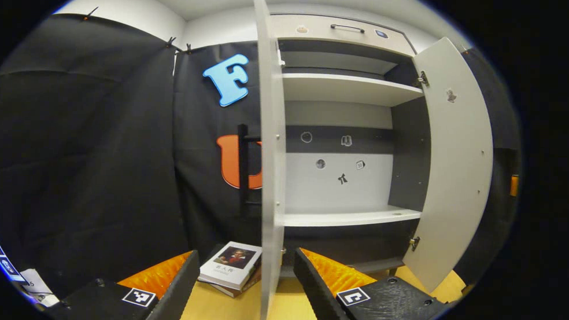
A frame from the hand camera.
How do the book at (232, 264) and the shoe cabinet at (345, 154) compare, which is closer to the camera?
book
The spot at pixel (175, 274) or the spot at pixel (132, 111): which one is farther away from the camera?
spot at pixel (132, 111)
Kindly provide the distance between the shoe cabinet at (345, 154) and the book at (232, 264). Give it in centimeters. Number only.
61.8
